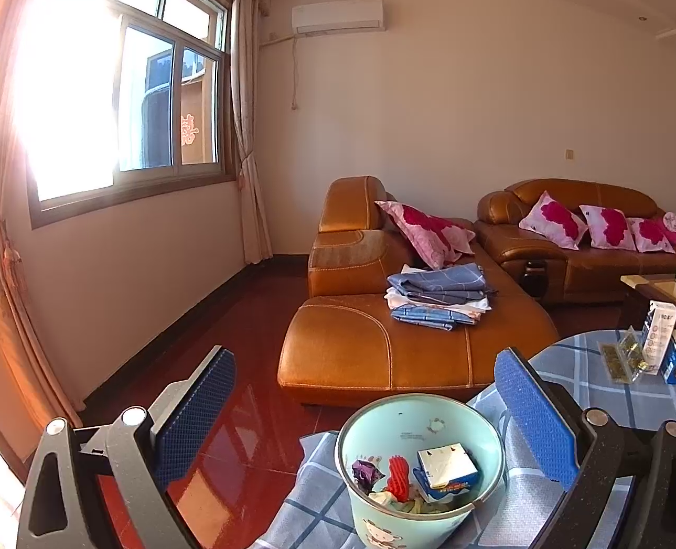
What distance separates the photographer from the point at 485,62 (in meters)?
2.183

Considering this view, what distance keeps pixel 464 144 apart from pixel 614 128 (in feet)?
5.538

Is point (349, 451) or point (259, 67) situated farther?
point (259, 67)

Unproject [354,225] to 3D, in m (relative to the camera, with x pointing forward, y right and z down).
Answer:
(1.555, 0.080, -0.238)

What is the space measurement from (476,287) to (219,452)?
116.5 centimetres

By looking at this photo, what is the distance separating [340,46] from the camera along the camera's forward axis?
235.7cm

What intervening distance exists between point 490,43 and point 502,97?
0.544 metres

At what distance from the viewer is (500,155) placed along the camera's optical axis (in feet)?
7.997

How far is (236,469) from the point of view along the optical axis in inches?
37.10

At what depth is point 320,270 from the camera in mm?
1396

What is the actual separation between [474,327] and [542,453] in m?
1.053

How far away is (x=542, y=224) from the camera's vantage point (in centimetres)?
198.5

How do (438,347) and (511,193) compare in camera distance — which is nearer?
(438,347)

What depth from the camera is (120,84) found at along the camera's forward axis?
3.866ft

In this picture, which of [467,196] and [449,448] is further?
[467,196]

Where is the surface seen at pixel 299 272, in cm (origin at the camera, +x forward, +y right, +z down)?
(292.1, -35.1, -1.8)

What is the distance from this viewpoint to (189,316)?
76.45 inches
